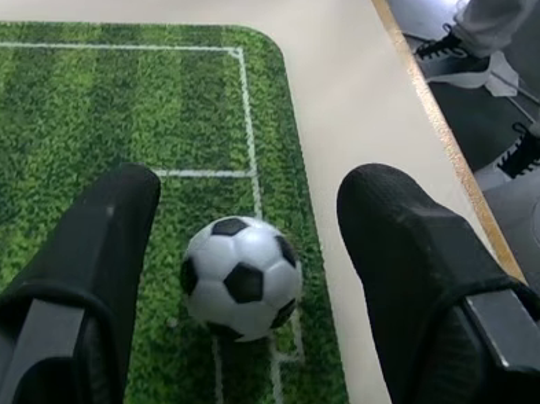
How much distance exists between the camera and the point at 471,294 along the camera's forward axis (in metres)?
0.072

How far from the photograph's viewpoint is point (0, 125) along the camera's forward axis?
0.135 metres

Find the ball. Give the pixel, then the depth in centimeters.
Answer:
[241, 274], 9.3 centimeters

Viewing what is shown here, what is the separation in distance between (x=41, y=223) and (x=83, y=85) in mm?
48

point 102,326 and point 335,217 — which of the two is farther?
point 335,217

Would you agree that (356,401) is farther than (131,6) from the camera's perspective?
No

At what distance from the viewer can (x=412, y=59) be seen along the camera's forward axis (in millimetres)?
171

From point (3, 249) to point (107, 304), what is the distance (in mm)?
51

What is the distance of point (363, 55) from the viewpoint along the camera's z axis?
16.9cm

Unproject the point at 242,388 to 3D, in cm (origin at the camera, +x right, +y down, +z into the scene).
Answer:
(-0.5, 3.4, 10.3)

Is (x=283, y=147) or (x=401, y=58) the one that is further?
(x=401, y=58)

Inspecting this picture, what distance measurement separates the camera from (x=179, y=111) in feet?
0.473

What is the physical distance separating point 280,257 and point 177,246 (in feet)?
0.105

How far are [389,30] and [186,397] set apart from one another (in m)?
0.133

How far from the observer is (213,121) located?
0.143 m

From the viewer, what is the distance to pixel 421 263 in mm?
82

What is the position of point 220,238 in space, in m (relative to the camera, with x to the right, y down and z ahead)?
(-0.009, 0.006, 0.096)

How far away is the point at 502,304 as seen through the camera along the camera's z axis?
0.232 ft
